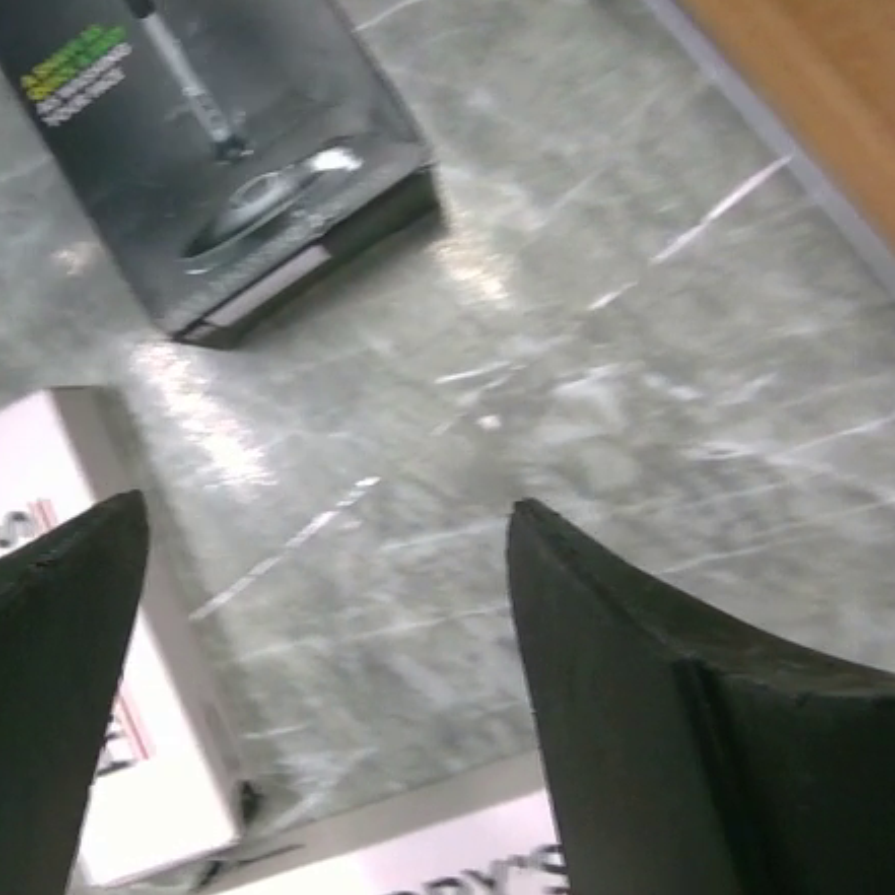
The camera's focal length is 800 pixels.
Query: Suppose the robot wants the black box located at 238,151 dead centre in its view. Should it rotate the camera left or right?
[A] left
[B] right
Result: [A]
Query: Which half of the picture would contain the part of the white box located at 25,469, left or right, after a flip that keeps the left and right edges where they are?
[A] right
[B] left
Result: [B]
